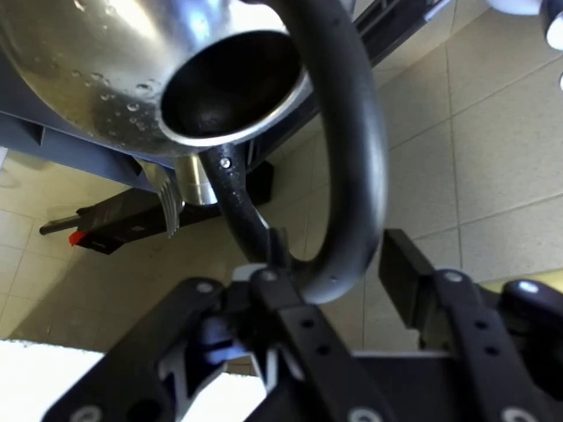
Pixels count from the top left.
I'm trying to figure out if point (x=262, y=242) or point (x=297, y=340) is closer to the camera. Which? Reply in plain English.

Between point (x=262, y=242) and point (x=297, y=340), the one more in the foreground is point (x=297, y=340).

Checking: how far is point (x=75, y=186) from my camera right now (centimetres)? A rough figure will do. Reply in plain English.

Measured from the camera, point (x=75, y=186) is 85 centimetres away.

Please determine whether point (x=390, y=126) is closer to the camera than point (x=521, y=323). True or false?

false

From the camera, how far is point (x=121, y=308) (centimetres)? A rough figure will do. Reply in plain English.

Point (x=121, y=308) has a depth from the camera of 110 centimetres.

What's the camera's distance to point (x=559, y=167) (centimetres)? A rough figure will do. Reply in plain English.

The distance between the lens and point (x=559, y=167) is 31 centimetres.

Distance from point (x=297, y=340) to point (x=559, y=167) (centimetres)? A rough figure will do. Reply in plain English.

Point (x=297, y=340) lies at a distance from point (x=559, y=167) of about 29 centimetres.

